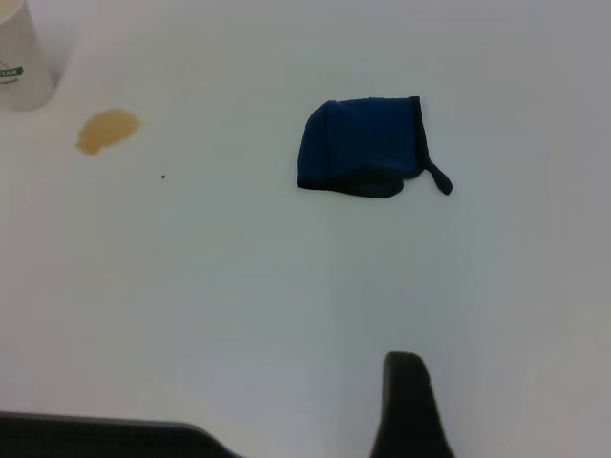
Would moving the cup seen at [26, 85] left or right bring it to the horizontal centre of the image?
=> right
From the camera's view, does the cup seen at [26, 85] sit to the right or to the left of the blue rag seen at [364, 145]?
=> left
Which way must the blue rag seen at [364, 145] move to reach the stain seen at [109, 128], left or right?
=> left
